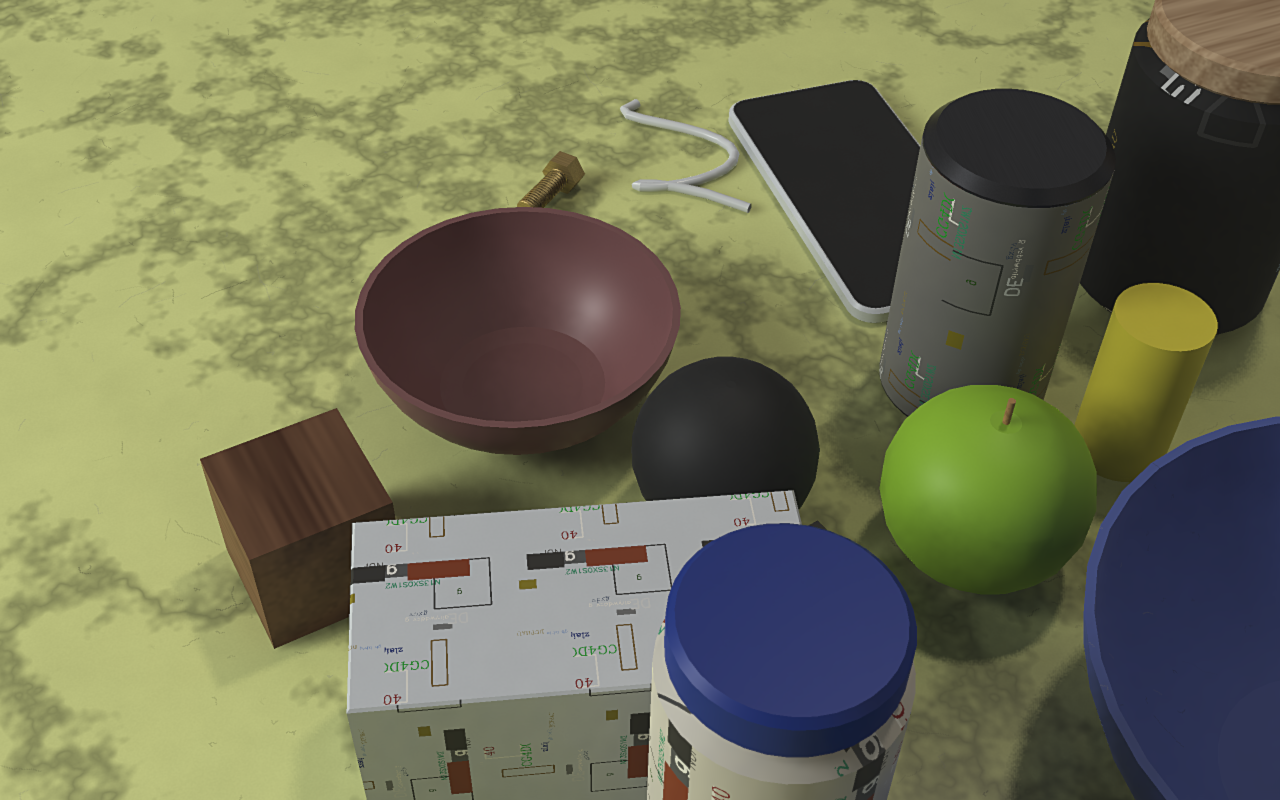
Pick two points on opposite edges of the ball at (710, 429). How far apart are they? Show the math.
Real size ≈ 6.3 cm
Edge pixels: (635, 425), (817, 436)
Apparent size = √((817 - 635)² + (436 - 425)²) = 182 px
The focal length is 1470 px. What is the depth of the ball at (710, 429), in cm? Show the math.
Distance from the camera = focal length · real size / apparent size = 1470 · 6.3 / 182 = 50.9 cm
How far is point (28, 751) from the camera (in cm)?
47.3
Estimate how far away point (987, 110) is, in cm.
51.8
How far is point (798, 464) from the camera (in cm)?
50.0
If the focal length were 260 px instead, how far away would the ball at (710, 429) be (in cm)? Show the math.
Distance from the camera = focal length · real size / apparent size = 260 · 6.3 / 182 = 9.0 cm
